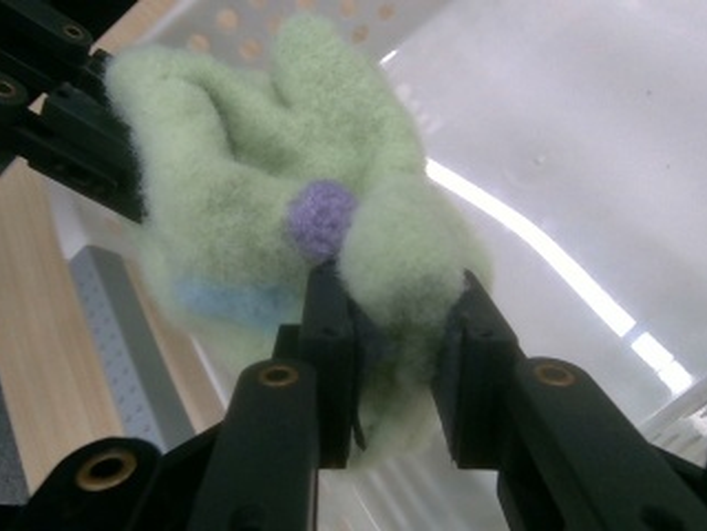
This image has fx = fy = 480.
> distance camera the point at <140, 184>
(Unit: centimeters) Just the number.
12.0
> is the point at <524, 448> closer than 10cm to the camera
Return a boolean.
true
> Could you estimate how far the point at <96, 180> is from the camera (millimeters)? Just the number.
119
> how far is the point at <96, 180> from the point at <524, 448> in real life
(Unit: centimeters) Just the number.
11.3
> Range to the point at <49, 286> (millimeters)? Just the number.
272
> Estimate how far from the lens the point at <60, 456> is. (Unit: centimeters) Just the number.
23.1
